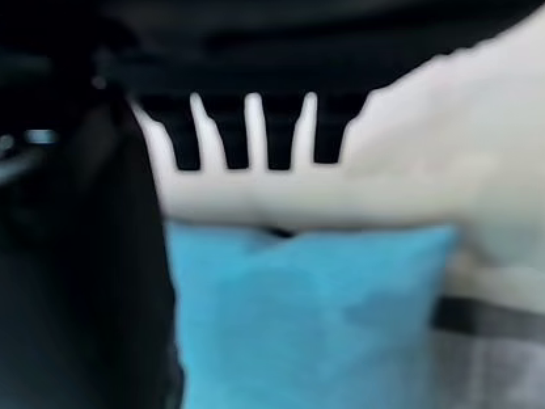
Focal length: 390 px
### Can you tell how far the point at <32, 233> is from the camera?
2.0 inches

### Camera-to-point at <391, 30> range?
2.4 inches

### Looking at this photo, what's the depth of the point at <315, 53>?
2.5 inches

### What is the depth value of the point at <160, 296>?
3.2 inches

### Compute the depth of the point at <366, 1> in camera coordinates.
2.2 inches

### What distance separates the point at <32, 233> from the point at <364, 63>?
2.3 inches

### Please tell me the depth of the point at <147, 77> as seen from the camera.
2.6 inches

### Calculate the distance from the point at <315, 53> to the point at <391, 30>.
0.5 inches

